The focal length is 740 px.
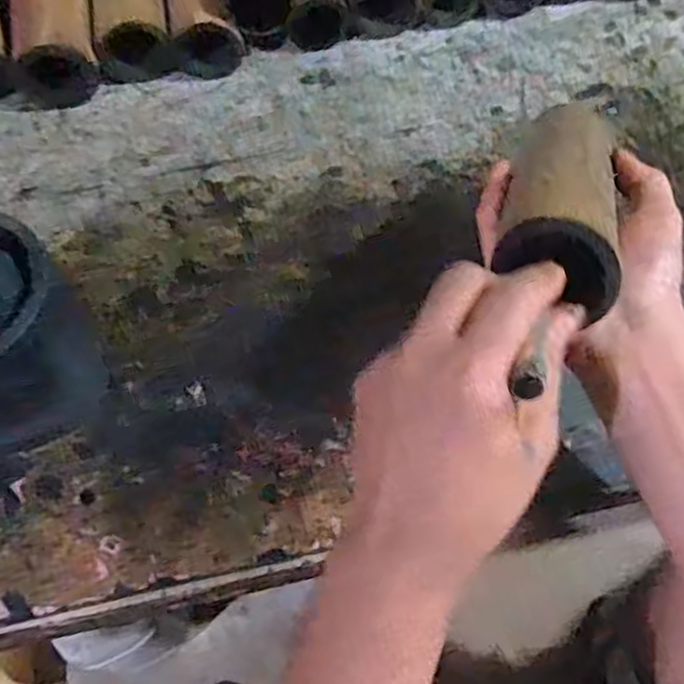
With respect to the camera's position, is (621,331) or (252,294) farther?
(252,294)

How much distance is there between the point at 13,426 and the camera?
1.463 feet

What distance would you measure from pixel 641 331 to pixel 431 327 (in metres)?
0.126

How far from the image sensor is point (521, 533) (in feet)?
2.989

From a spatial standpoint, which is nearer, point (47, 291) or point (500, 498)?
point (500, 498)

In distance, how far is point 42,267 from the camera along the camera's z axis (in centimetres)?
39.4

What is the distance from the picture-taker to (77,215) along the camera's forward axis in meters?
0.522

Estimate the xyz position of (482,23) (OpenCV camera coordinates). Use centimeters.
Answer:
(11.3, -25.4, 59.6)

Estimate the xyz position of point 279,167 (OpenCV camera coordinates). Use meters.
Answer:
(-0.044, -0.124, 0.535)

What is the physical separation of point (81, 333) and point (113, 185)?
0.404ft

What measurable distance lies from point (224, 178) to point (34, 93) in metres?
0.166

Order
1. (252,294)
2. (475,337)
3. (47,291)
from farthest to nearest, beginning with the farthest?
1. (252,294)
2. (47,291)
3. (475,337)

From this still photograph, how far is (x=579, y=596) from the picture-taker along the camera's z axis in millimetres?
890

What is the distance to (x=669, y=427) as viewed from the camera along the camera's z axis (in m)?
0.332

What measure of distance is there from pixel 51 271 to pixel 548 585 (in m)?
0.733

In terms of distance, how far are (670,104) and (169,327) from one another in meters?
0.404

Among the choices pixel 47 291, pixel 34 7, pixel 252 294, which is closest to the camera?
pixel 47 291

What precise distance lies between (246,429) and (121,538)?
3.68 inches

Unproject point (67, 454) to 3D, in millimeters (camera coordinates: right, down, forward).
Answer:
(-162, 67, 442)

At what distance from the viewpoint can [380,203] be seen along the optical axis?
0.520 meters

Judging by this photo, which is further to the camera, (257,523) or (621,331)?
(257,523)

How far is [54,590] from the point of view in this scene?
40.6 centimetres

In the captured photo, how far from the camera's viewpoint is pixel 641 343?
34.4 cm
